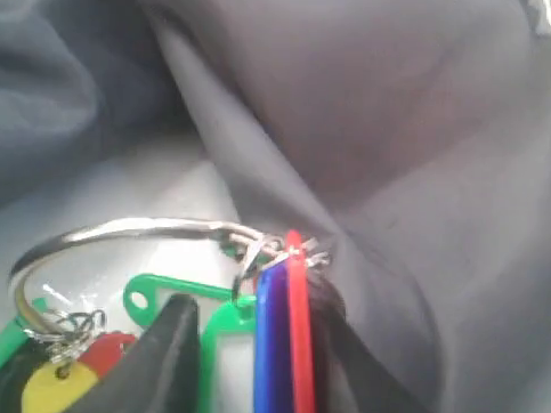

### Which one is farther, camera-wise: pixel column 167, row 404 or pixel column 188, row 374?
Pixel column 188, row 374.

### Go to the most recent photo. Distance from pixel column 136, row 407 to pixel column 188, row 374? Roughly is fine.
3cm.

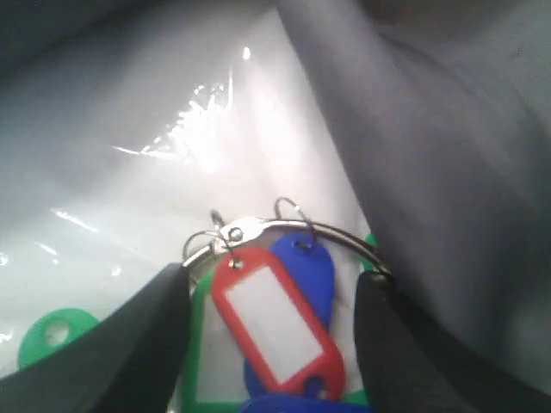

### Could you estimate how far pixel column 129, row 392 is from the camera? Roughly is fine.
7cm.

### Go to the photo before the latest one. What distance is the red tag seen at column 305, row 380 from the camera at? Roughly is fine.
9cm.

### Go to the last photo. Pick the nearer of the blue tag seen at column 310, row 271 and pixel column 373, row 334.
Pixel column 373, row 334.

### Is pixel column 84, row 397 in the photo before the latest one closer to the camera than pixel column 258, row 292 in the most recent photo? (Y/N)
Y.

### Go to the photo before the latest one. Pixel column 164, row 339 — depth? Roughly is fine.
10cm.

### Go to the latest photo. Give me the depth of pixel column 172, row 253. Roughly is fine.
13cm.

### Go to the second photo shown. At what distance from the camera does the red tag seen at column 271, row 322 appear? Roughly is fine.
11cm.

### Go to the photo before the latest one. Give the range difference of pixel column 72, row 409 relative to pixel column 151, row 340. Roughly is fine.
-2cm.

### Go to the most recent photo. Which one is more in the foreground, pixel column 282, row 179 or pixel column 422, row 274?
Pixel column 422, row 274.

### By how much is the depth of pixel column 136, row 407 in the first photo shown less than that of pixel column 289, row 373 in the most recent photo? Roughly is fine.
3cm.

